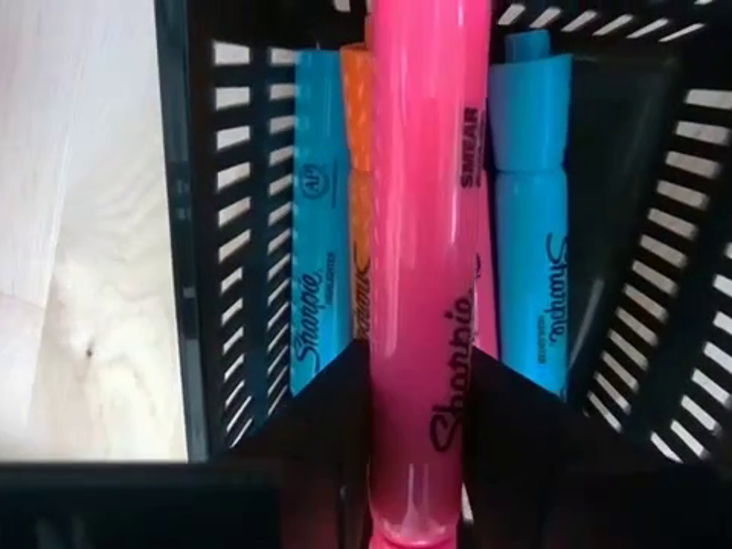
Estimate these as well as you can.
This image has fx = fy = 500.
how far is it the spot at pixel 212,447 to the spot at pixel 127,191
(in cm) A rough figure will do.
7 cm
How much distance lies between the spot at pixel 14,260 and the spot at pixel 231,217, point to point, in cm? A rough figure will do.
9 cm
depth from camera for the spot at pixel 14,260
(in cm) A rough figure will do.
15 cm
